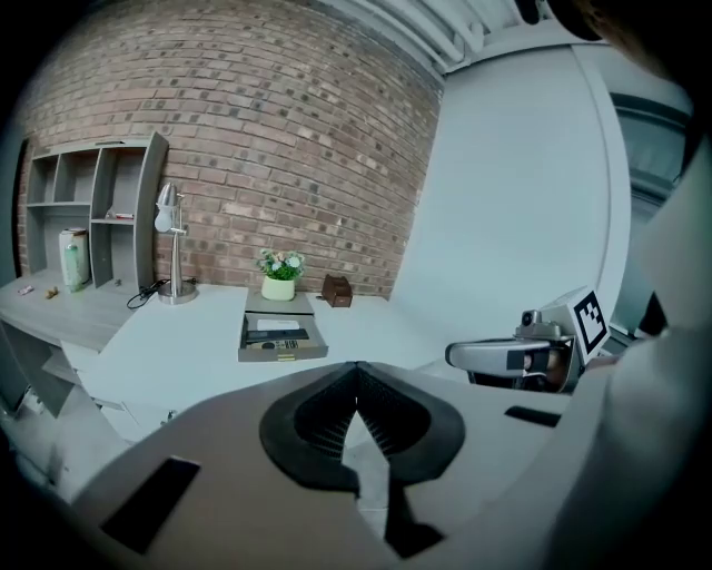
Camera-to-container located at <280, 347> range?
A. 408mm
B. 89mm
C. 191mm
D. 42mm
A
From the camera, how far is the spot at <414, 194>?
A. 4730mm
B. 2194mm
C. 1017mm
C
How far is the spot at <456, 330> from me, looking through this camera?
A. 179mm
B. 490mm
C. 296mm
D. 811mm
D
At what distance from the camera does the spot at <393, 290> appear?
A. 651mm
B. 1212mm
B
